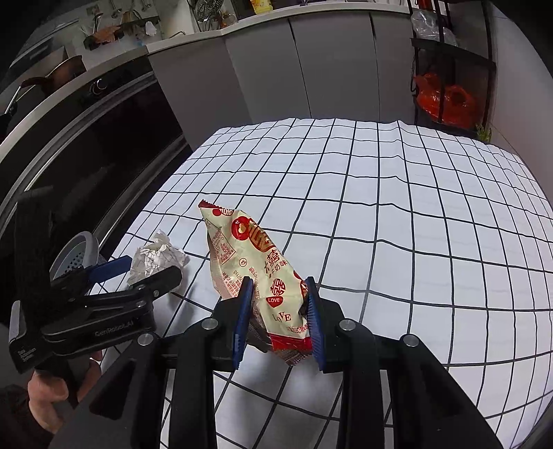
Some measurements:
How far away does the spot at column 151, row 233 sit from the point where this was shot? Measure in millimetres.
It's 259 mm away.

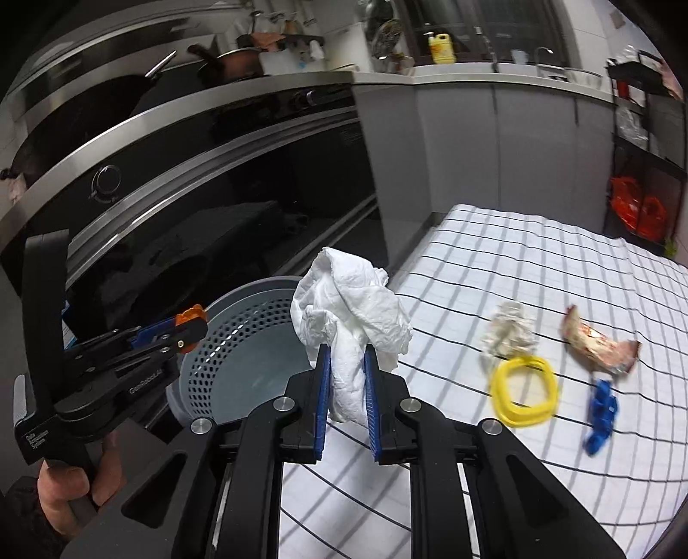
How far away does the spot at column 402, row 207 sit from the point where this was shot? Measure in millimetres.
It's 989 mm away.

